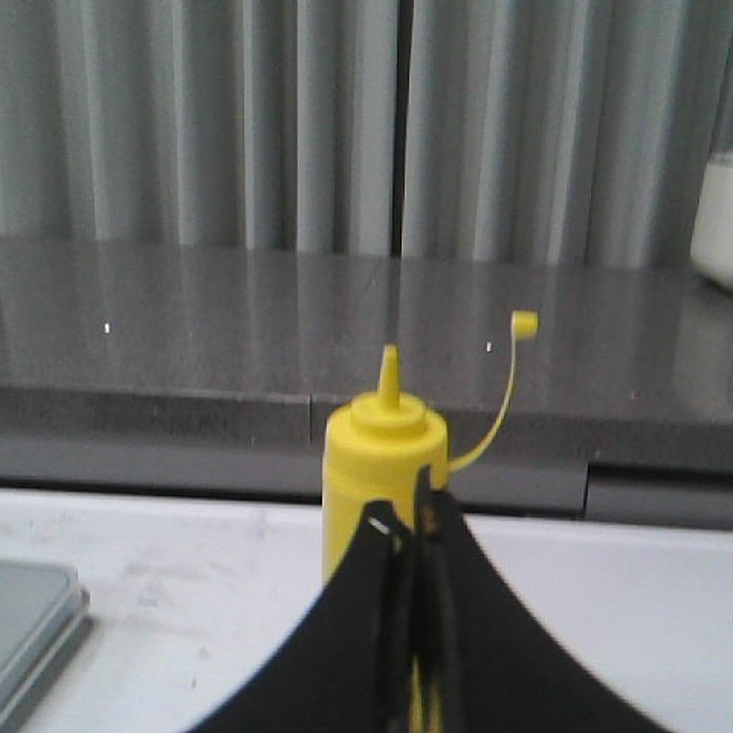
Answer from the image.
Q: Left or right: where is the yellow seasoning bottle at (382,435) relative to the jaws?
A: Left.
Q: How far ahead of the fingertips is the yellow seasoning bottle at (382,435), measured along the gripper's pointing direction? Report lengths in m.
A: About 0.220 m.
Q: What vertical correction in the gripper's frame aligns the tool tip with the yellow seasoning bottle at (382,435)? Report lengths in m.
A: 0.092 m down.
